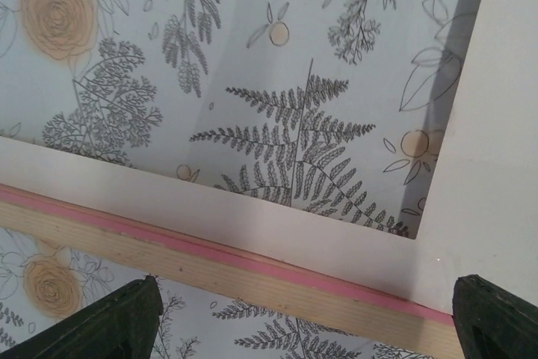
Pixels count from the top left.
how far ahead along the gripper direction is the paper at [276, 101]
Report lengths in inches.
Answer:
2.4
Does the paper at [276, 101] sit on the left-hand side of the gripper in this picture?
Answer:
yes
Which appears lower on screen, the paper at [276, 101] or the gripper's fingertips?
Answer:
the gripper's fingertips
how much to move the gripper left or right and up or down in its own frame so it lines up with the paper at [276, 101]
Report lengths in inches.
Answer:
0.5 to the left, 1.7 up
